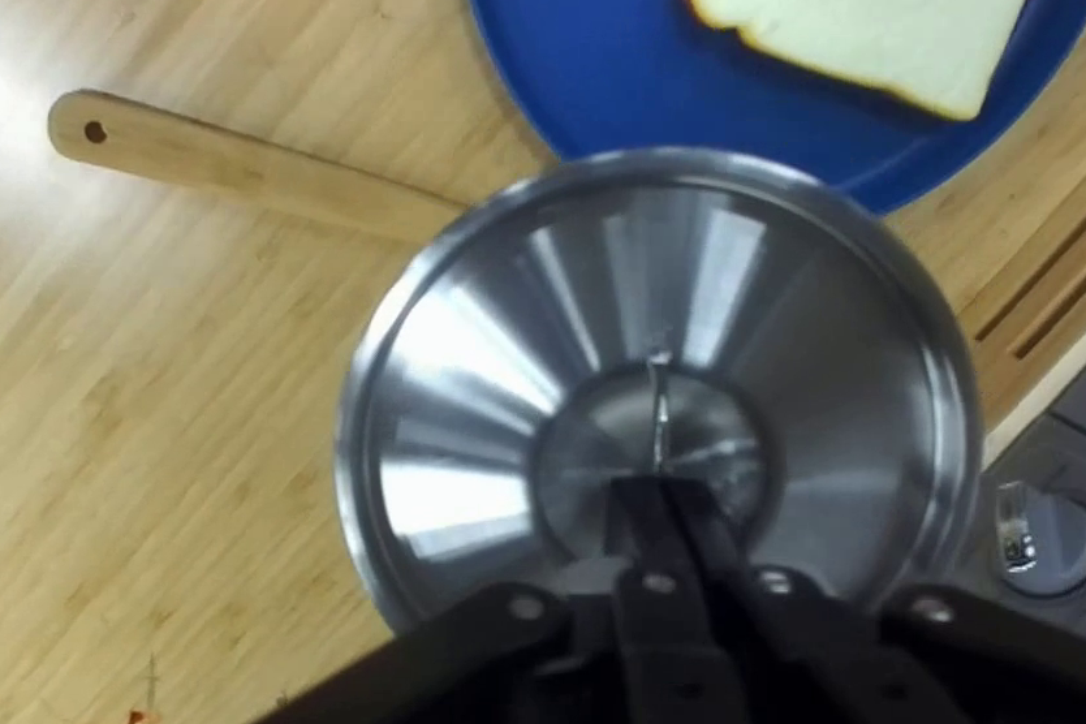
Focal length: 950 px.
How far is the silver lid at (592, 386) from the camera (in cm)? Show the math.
Real size ≈ 12.2 cm
Edges: (339, 404), (969, 360)
Apparent size = sqrt((969 - 339)^2 + (404 - 360)^2) = 632 px
Distance from the camera = focal length * real size / apparent size = 950 * 12.2 / 632 = 18.3 cm
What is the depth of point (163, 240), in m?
0.36
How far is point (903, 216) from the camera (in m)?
0.40
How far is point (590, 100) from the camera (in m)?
0.36
